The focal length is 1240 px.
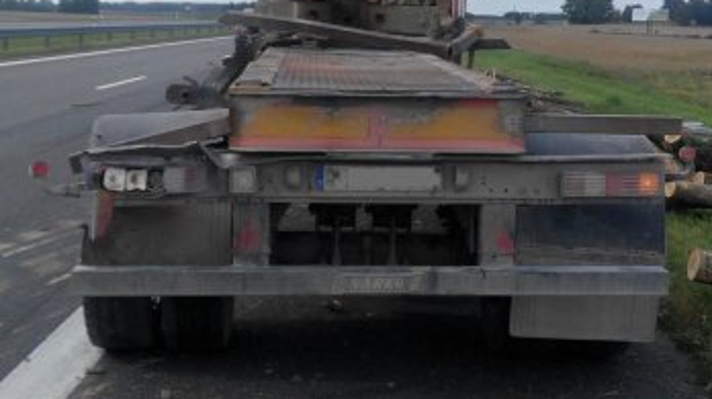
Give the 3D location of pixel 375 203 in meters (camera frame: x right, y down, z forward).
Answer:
(0.08, 0.02, 5.30)

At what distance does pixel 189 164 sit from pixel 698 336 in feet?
9.77

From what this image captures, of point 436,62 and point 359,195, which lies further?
point 436,62

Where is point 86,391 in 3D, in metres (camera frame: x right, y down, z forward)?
(-1.17, 0.83, 5.46)

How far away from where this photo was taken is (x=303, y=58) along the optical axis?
7464mm

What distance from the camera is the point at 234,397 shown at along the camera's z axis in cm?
543

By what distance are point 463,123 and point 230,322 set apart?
64.9 inches

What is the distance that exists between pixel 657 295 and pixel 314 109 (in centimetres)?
169

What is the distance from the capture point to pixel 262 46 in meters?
9.15

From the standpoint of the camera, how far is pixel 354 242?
5.71 m

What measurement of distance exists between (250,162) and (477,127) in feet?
3.13

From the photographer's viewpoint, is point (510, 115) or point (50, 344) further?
point (50, 344)

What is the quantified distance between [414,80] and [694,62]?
50689mm

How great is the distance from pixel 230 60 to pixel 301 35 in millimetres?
558

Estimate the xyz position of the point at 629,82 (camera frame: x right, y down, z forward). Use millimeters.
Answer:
(8626, -3682, 38889)

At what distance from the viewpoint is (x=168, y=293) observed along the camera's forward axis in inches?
207

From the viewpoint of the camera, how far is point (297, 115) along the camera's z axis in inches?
201

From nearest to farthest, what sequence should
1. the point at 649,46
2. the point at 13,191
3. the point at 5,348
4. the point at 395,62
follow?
the point at 5,348, the point at 395,62, the point at 13,191, the point at 649,46

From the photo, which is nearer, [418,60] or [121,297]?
[121,297]

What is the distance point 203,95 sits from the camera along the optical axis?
272 inches

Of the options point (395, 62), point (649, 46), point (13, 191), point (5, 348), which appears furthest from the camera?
point (649, 46)

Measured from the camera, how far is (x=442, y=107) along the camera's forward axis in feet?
16.8

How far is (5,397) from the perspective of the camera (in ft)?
17.5
